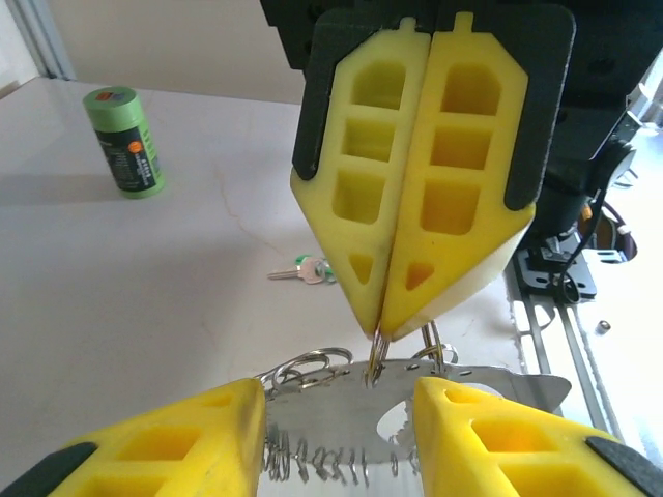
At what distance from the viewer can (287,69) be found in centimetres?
68.1

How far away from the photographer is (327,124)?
87 millimetres

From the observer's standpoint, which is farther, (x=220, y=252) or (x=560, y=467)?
(x=220, y=252)

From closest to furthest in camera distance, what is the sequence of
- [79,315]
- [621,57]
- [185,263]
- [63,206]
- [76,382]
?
[621,57], [76,382], [79,315], [185,263], [63,206]

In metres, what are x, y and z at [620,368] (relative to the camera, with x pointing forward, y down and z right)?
(0.325, 0.097, 0.232)

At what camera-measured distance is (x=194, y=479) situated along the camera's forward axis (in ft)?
0.188

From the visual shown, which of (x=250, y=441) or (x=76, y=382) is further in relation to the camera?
(x=76, y=382)

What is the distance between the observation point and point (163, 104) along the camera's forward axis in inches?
24.13

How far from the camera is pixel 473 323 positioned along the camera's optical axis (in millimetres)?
351

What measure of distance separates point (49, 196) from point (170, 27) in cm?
37.4

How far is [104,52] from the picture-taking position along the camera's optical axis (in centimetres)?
70.6

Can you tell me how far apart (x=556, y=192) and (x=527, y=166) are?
0.344 metres

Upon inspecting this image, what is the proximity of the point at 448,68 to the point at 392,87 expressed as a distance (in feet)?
0.041

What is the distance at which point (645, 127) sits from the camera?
24.19 inches

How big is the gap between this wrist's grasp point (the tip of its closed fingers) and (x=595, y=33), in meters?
0.107

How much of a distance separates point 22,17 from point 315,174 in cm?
83.4

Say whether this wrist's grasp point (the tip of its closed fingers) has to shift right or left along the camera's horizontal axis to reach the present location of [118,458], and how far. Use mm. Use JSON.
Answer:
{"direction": "left", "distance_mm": 35}

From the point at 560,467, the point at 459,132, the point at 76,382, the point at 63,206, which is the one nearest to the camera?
the point at 560,467

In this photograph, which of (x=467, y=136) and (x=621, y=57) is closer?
(x=467, y=136)

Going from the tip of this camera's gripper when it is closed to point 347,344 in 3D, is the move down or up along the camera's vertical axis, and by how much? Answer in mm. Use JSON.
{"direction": "down", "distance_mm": 43}

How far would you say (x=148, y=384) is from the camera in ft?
0.980

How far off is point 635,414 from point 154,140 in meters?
0.584

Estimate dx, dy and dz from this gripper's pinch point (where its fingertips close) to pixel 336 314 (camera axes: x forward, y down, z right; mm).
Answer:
(258, 22, 2)

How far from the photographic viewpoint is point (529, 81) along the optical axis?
0.076 m

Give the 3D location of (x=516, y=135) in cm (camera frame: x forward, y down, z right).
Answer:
(7.7, -2.1, 3.5)

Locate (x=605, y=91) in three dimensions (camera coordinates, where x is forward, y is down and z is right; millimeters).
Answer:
(109, -42, 74)

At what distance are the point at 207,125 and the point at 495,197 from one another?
21.97 inches
